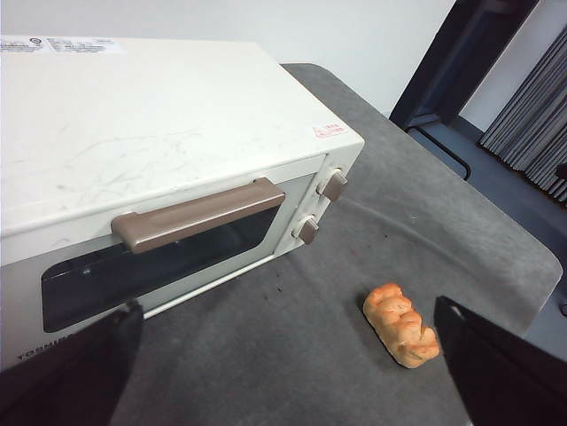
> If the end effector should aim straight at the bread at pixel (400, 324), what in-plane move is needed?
Right by 133mm; down by 225mm
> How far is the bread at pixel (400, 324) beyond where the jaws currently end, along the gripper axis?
305mm
